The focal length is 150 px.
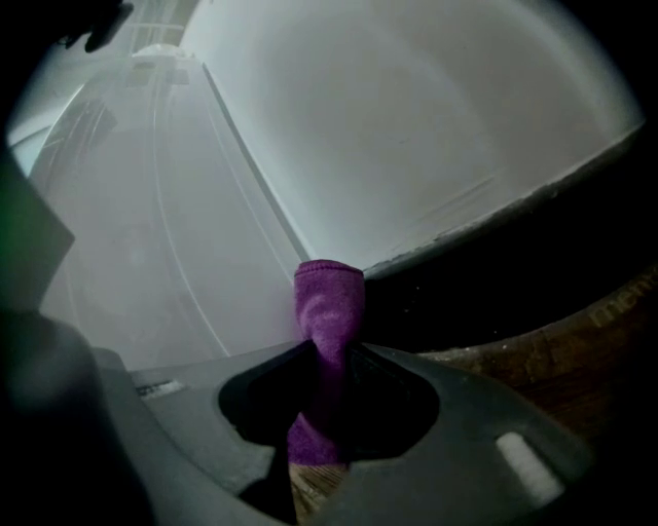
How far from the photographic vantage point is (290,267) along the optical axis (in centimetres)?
16.4

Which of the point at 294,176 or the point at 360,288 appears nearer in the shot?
the point at 360,288

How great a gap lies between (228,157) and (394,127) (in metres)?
0.19

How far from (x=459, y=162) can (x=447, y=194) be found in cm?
2.4

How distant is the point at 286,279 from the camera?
158 millimetres

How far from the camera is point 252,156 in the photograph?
0.17 m

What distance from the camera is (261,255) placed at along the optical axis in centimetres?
14.8

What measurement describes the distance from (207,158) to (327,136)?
14.1cm

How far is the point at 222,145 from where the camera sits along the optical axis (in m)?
0.15

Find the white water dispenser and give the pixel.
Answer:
(155, 207)

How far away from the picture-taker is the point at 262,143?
16.0 centimetres

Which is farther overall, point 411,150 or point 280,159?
point 280,159

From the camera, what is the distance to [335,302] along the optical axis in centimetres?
10.4

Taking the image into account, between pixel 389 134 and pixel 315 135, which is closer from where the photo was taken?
pixel 389 134

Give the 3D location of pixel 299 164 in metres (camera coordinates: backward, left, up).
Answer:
(-0.145, 0.032, 0.104)

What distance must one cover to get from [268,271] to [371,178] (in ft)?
0.42

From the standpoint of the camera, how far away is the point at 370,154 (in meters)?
0.10

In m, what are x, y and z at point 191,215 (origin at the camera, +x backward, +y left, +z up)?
(-0.119, 0.137, 0.048)
